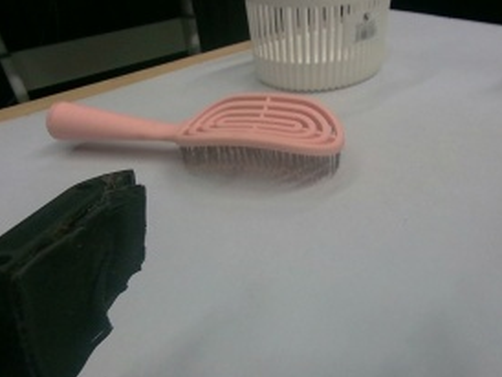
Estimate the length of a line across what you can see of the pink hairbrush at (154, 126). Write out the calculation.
Real size ≈ 22.5 cm
Opposite edges: (46, 121), (342, 137)
Apparent size = √((342 - 46)² + (137 - 121)²) = 296 px
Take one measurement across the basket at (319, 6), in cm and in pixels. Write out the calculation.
Real size ≈ 13.8 cm
Opposite edges: (248, 21), (385, 21)
Apparent size = 385 - 248 = 137 px
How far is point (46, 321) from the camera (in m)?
0.061
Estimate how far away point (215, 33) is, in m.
1.977
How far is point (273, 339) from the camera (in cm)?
17.3
